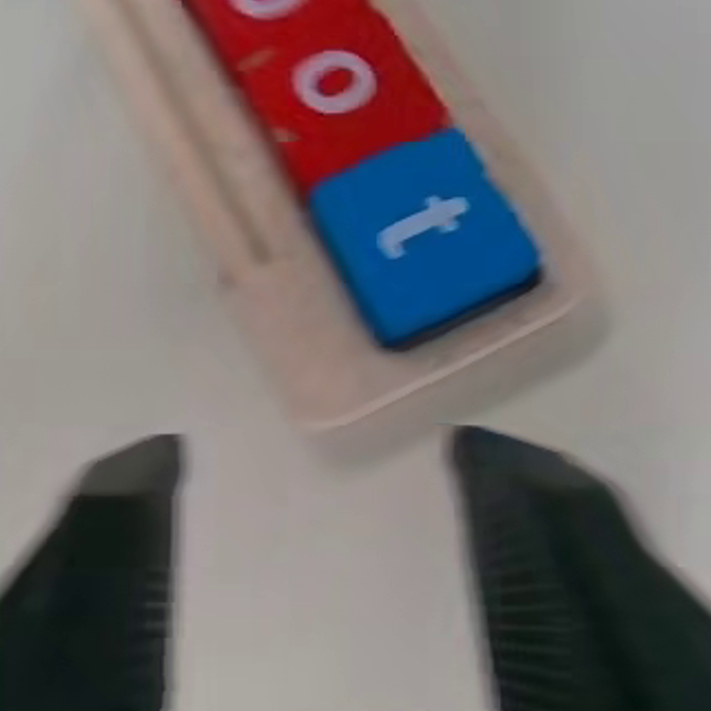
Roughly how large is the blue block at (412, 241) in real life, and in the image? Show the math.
Physical span ≈ 3.2 cm
Opposite edges: (343, 276), (502, 197)
Apparent span = √((502 − 343)² + (276 − 197)²) = 178 px
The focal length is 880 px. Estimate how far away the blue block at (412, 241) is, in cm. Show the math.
Depth = focal length × physical span / apparent span = 880 × 3.2 / 178 = 15.8 cm
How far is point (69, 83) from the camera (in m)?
0.186
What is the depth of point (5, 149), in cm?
18.5
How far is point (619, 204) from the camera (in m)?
0.159
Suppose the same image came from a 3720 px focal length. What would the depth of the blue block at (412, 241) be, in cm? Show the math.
Depth = focal length × physical span / apparent span = 3720 × 3.2 / 178 = 66.9 cm
